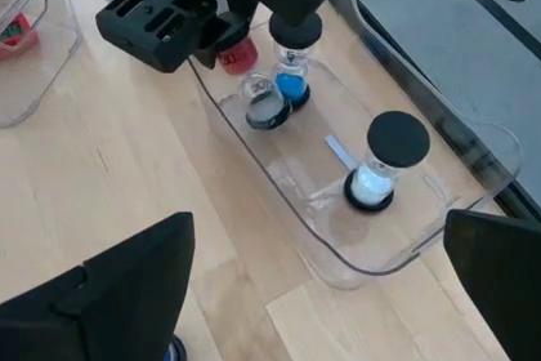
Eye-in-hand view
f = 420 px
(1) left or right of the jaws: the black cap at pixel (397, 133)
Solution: right
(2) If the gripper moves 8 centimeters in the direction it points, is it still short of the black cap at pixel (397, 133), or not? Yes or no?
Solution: Yes.
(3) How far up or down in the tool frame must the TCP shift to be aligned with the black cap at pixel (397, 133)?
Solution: Down 3.6 centimeters.
